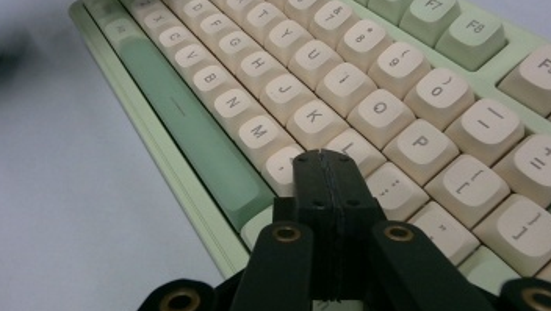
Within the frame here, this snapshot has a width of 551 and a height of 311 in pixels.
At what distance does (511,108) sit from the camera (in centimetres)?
11.0

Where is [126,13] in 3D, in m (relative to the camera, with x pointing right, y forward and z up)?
(-0.083, 0.193, 0.079)

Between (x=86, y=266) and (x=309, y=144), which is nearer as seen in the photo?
(x=309, y=144)

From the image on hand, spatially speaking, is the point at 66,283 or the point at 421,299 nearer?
the point at 421,299

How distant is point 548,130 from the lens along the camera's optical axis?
0.103 m

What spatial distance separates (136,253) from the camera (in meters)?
0.145

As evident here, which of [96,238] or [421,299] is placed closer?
[421,299]

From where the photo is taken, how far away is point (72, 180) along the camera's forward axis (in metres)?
0.174

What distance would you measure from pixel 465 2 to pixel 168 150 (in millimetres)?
129

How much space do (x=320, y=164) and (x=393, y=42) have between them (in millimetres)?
69

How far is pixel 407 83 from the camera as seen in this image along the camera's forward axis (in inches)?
4.73

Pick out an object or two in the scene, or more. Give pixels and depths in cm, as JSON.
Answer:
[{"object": "keyboard", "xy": [398, 86], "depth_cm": 12.2}]

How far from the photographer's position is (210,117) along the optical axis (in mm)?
140

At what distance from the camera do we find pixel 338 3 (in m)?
0.145

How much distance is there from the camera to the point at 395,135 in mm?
115

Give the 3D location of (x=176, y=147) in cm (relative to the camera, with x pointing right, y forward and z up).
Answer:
(-4.0, 13.9, 0.3)

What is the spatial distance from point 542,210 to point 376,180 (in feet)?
0.149

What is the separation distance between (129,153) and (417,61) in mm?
140
